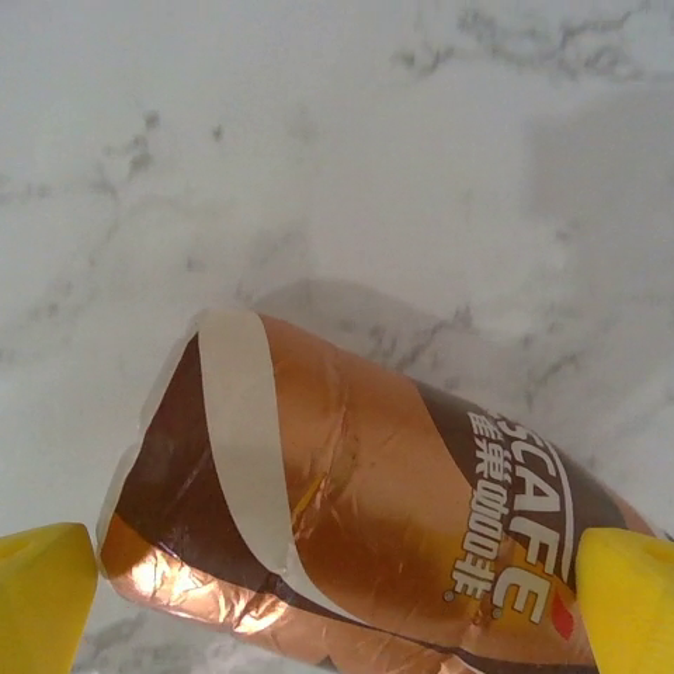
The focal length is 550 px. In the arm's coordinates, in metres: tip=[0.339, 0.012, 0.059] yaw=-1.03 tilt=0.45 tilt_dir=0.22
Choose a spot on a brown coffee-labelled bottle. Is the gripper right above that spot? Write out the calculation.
Brown coffee-labelled bottle: pixel (360, 478)
Spot straight below the gripper: (334, 554)
Error right in the image ~ 0.004 m
Error up in the image ~ 0.014 m
Image right, in the arm's axes = (cos(yaw), sin(yaw)) = (cos(-1.03), sin(-1.03)) = (0.515, -0.857)
Image up, in the arm's axes = (-sin(yaw), cos(yaw)) = (0.857, 0.515)
Move = error right * image right + error up * image up = 0.004 * (0.515, -0.857) + 0.014 * (0.857, 0.515) = (0.014, 0.004) m
Goal = tip + move = (0.339, 0.012) + (0.014, 0.004) = (0.353, 0.016) m
Length of the move = sqrt(0.014**2 + 0.004**2) = 0.015 m
Lined up (within 0.02 m)? 0.015 < 0.02, so yes
